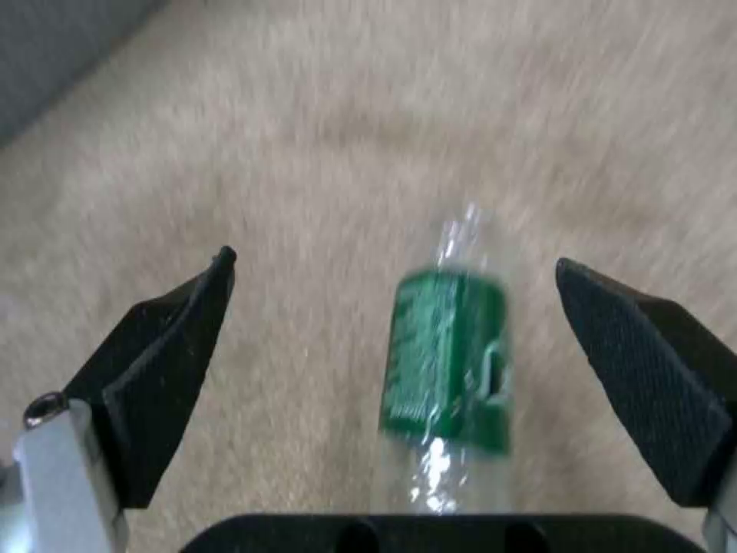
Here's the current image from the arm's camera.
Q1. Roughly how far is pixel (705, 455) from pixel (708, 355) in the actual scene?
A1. 1.6 cm

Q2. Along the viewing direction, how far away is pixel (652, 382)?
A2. 8.3 cm

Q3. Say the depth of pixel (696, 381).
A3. 7.2 cm

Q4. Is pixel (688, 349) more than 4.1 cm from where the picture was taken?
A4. Yes

